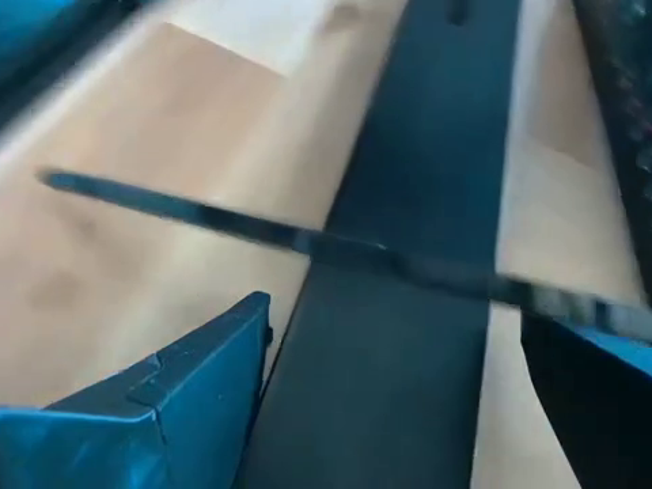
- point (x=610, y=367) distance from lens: 7 centimetres
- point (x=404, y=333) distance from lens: 12 centimetres
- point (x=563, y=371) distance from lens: 8 centimetres
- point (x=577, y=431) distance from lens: 8 centimetres
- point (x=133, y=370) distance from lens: 7 centimetres
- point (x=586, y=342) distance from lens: 8 centimetres
